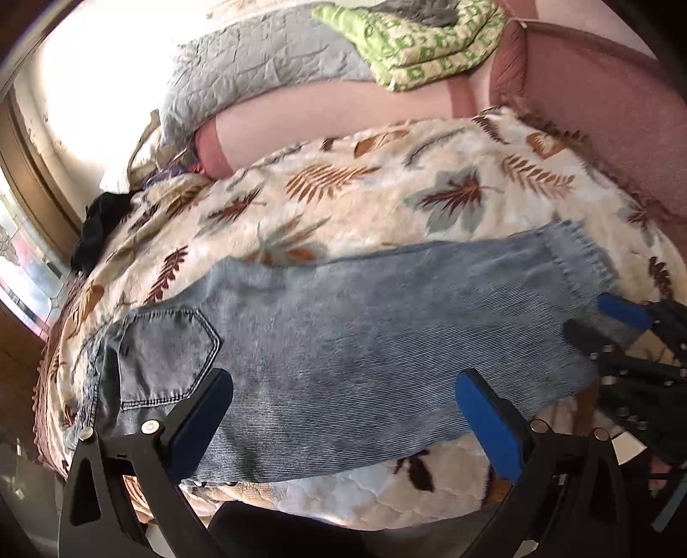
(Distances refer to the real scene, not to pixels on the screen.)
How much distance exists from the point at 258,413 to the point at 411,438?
0.11 m

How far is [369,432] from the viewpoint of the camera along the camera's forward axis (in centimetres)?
16.4

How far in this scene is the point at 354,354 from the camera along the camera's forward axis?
7.92 inches

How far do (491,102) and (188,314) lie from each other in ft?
2.85

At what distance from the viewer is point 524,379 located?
153mm

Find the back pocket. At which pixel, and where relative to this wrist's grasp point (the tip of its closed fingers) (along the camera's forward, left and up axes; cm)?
[168,356], offset (8.0, 16.9, -2.5)

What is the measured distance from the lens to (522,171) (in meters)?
0.33

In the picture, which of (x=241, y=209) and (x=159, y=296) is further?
(x=241, y=209)

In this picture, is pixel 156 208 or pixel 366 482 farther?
pixel 156 208

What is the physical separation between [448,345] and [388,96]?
628 mm

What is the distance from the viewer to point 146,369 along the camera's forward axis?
0.20 m

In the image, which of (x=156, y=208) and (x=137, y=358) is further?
(x=156, y=208)

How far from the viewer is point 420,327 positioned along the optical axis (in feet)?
0.66

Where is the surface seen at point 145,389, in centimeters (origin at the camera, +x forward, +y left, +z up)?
(19.0, 19.1, -9.2)

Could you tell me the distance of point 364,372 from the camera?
0.627 feet

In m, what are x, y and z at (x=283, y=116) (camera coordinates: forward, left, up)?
(0.541, 0.150, 0.449)

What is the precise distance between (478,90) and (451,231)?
0.64 metres

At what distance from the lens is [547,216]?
25.7 cm
